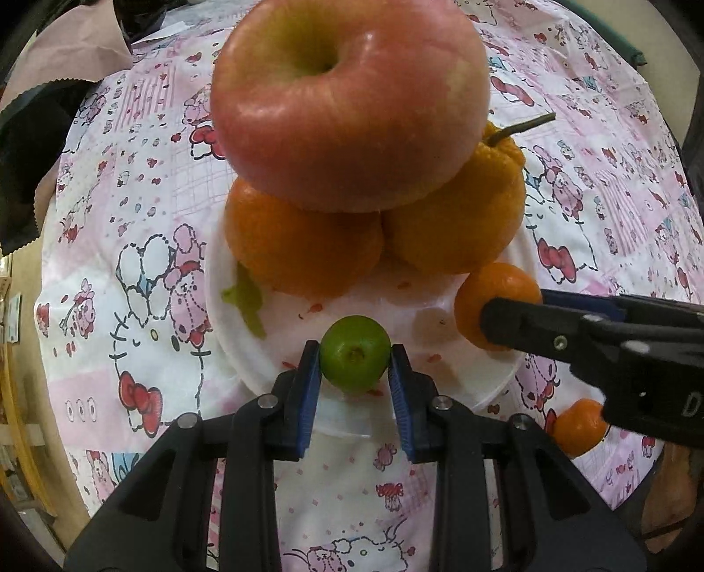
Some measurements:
If a torch held at the camera lights two identical objects, which ends up lit more strongly, the red apple or the green fruit at (x=355, y=348)?
a. the green fruit b. the red apple
Answer: b
By the rule that equal-sized things look smaller with distance, which of two equal-sized objects at these positions would seem smallest, the green fruit at (x=355, y=348) or the red apple?
a. the red apple b. the green fruit
Answer: b
